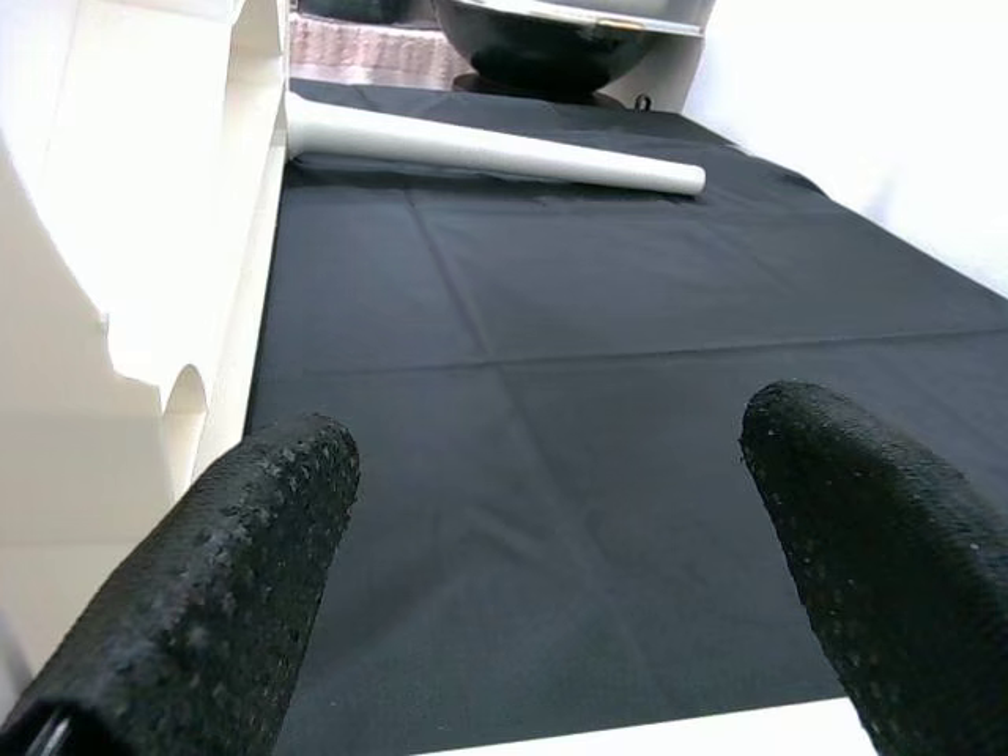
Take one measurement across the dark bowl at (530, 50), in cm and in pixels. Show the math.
Real size ≈ 28.3 cm
Edges: (448, 38), (632, 67)
Size in pixels = sqrt((632 - 448)^2 + (67 - 38)^2) = 186 px
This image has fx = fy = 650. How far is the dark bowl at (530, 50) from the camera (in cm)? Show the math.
Depth = focal length * real size / size in pixels = 650 * 28.3 / 186 = 98.9 cm
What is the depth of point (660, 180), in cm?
61.3
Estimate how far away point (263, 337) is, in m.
0.327
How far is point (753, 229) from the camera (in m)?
0.576
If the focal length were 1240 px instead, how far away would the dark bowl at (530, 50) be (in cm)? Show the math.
Depth = focal length * real size / size in pixels = 1240 * 28.3 / 186 = 188.7 cm
